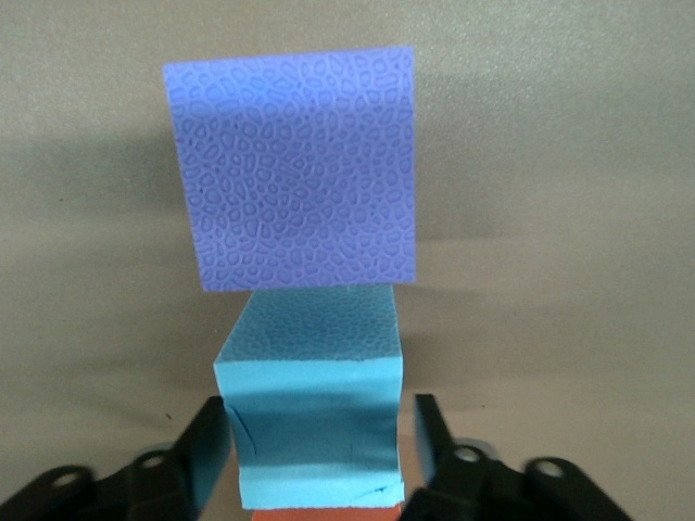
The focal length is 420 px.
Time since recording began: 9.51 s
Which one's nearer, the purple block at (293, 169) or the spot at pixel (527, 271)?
the purple block at (293, 169)
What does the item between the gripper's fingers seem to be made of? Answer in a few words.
Soft foam
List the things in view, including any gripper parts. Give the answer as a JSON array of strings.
["purple block", "light blue block", "orange block", "black gripper fingers", "beige surface"]
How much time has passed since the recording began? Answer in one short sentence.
9.51 s have passed since the recording began.
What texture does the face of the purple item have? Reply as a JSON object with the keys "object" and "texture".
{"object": "purple block", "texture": "irregular pebble-like cells"}
